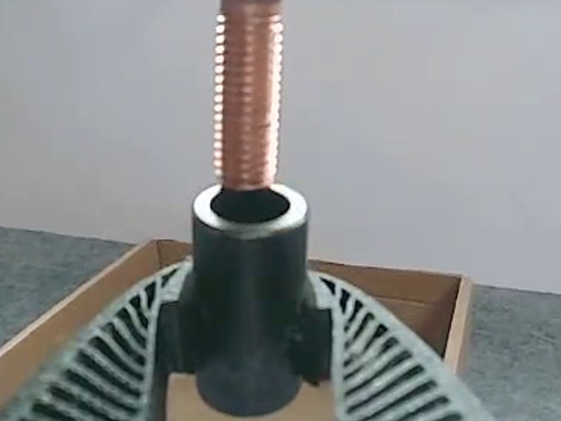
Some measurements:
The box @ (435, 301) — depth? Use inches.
14.0 in.
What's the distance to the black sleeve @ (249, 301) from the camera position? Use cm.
10.7 cm.
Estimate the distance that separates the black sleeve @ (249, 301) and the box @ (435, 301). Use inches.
10.5 in.
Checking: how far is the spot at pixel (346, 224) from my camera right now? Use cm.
47.3 cm.
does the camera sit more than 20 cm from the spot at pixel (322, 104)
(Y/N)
Y.
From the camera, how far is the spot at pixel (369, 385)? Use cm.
9.2 cm.
